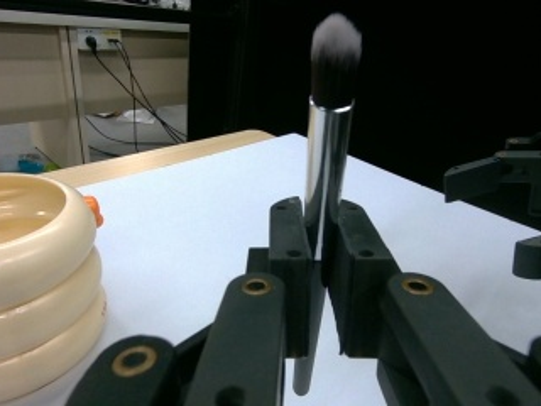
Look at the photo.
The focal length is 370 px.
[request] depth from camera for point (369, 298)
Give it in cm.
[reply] 7.7cm
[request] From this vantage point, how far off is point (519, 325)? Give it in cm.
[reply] 31.2cm
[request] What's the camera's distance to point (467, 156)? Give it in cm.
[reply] 94.9cm
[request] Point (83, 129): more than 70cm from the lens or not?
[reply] yes
